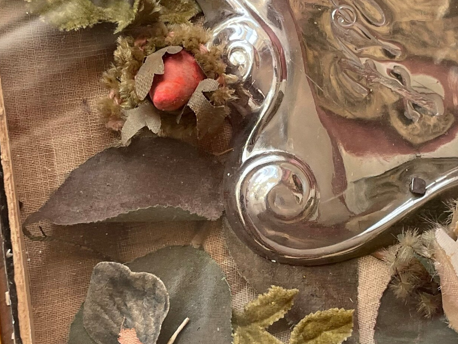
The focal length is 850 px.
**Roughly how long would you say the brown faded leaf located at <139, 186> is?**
0.050 meters

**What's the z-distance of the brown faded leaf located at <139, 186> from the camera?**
0.213 meters

